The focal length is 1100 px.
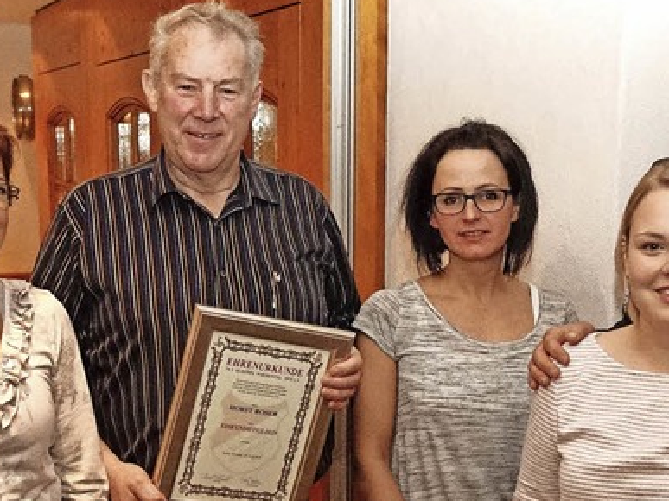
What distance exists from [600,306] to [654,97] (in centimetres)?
40

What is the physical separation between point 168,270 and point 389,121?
1.01m

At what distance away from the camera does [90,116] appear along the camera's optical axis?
17.4 ft

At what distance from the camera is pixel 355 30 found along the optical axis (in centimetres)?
269

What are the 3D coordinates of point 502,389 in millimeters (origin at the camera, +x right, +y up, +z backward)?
(271, -225, -1777)

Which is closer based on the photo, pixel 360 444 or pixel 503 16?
pixel 360 444

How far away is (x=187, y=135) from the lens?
186 centimetres

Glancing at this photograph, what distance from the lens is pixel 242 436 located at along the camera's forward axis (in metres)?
1.78

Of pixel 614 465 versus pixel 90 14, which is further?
pixel 90 14

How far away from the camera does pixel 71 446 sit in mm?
1647

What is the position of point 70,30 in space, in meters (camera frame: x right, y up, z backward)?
(-1.35, 1.13, -5.72)

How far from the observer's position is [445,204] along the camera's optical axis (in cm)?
184

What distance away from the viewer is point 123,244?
6.04ft

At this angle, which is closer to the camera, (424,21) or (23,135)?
(424,21)

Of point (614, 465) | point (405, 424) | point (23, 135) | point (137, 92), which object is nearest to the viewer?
point (614, 465)

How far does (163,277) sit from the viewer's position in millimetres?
1837

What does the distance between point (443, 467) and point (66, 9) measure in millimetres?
4615

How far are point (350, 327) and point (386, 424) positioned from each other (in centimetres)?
24

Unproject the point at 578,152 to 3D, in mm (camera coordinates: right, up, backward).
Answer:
(467, 187, -2107)

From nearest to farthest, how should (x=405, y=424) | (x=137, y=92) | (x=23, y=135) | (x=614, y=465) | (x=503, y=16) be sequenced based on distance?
(x=614, y=465), (x=405, y=424), (x=503, y=16), (x=137, y=92), (x=23, y=135)

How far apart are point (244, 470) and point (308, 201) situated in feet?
1.65

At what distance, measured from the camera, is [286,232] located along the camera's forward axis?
76.8 inches

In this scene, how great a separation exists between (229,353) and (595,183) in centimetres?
80
